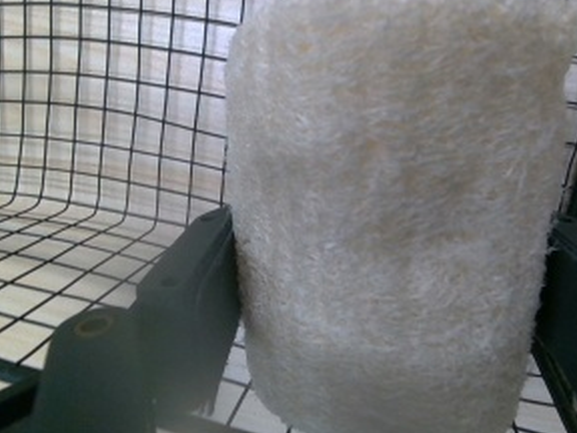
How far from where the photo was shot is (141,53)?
16.9 centimetres

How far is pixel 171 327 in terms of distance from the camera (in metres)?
0.067

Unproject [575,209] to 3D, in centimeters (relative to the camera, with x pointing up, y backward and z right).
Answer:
(0.2, -13.1, 9.3)

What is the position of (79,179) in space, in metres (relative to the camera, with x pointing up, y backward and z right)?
(0.015, -0.191, -0.085)

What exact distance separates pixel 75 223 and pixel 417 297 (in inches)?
6.75

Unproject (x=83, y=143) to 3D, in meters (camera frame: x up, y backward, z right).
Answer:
(0.030, -0.186, -0.082)

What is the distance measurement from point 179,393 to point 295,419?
2.4 cm

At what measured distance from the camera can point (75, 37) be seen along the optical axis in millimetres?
176

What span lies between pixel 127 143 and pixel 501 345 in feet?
0.514

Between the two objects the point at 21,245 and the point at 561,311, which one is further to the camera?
the point at 21,245

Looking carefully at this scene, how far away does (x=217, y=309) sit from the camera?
0.078m

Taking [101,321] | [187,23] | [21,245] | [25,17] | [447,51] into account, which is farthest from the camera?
[21,245]

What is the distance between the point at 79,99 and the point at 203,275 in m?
0.141

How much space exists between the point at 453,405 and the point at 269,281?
3.7 cm

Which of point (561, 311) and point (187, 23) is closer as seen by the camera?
point (561, 311)

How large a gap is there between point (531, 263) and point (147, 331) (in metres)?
0.060

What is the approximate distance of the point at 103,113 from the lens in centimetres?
18.0

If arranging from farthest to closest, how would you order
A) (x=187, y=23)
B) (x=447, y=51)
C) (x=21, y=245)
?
1. (x=21, y=245)
2. (x=187, y=23)
3. (x=447, y=51)

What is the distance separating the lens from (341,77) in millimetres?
49

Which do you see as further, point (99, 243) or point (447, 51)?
point (99, 243)

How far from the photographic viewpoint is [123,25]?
169 millimetres

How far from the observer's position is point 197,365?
71 millimetres

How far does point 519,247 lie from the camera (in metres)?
0.062
